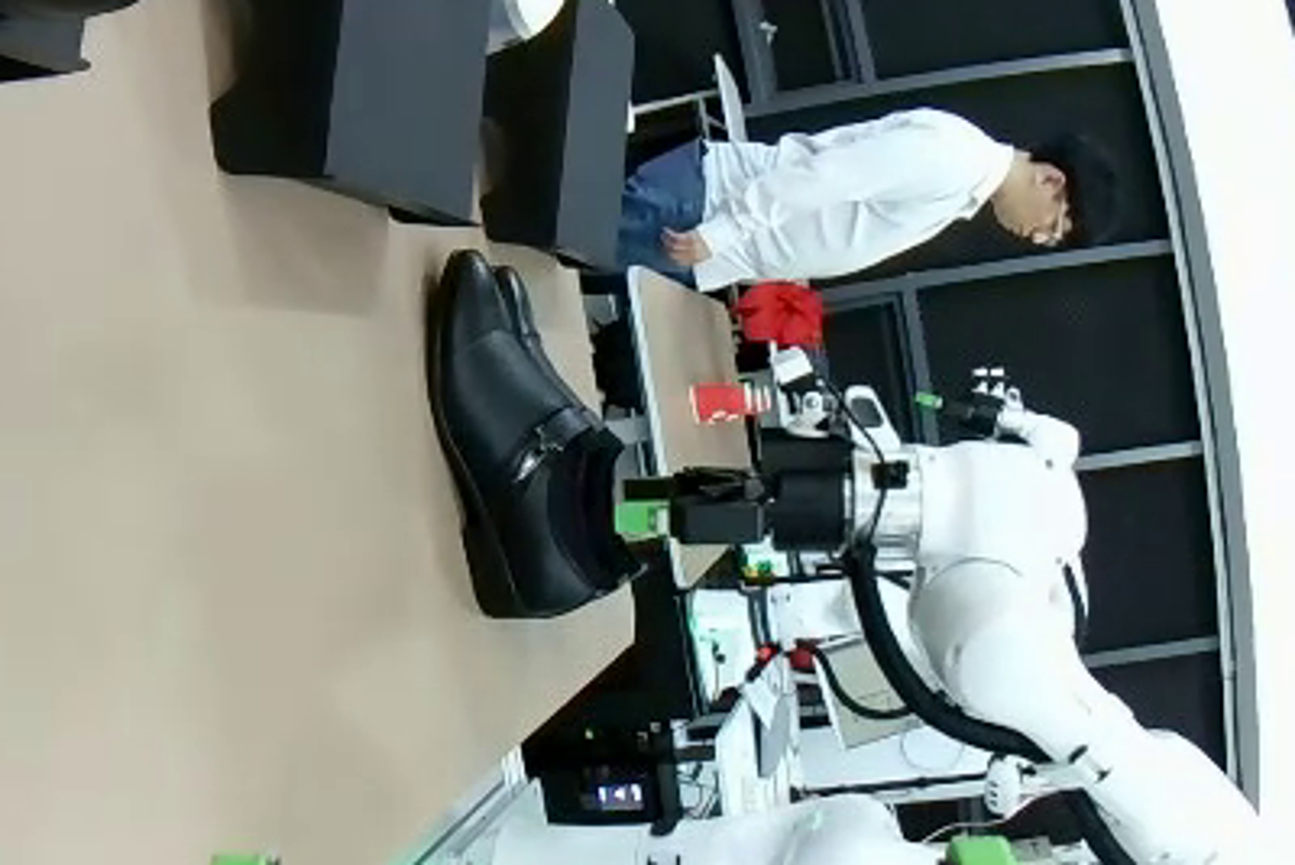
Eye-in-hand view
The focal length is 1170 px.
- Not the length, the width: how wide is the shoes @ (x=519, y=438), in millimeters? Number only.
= 115
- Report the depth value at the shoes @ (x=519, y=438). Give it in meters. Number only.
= 0.808
